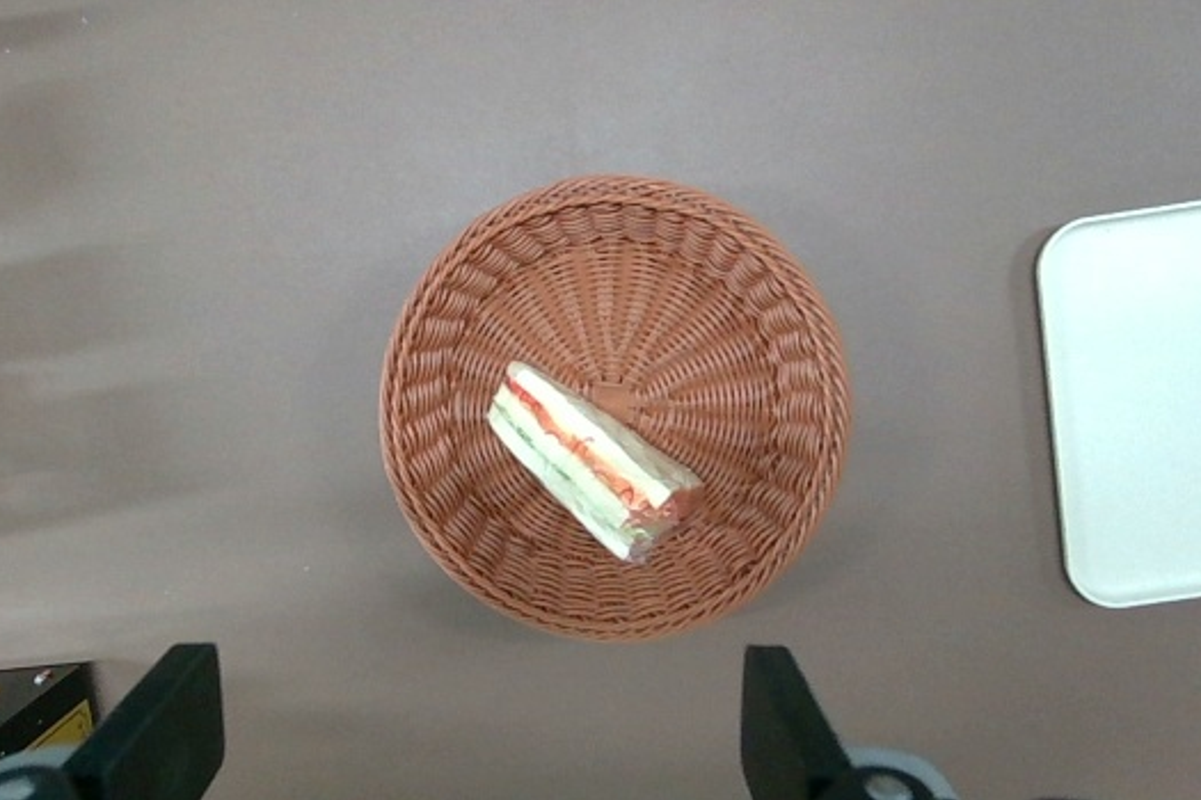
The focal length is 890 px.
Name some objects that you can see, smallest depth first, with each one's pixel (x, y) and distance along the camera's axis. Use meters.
1. plastic-wrapped bread: [607, 476], 0.509 m
2. brown wicker basket: [669, 307], 0.589 m

